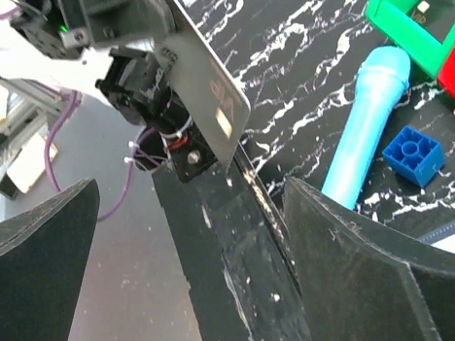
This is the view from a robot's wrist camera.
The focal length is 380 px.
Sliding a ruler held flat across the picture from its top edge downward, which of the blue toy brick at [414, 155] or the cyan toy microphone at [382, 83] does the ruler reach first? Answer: The cyan toy microphone
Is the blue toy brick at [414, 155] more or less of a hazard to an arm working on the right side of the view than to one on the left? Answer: More
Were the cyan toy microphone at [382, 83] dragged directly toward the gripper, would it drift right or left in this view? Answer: Left
